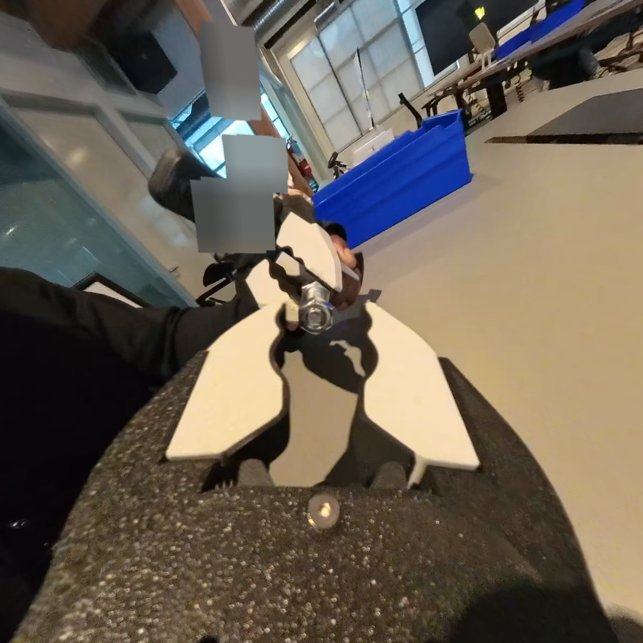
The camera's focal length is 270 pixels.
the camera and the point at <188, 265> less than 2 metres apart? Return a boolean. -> false
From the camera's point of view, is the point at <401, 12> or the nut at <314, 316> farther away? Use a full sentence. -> Depth comparison of the nut at <314, 316> and the point at <401, 12>: the farther is the point at <401, 12>.
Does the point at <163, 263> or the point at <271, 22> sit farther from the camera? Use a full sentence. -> As for the point at <163, 263> and the point at <271, 22>, the farther away is the point at <271, 22>.
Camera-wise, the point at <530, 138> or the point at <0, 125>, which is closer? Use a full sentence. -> In this photo, of the point at <530, 138> and the point at <0, 125>, the one closer to the camera is the point at <530, 138>.
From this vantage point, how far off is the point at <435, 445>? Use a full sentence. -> The point at <435, 445> is at a depth of 0.06 metres.
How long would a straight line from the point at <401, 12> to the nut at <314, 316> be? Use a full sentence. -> The actual distance between the point at <401, 12> and the nut at <314, 316> is close to 7.49 metres.
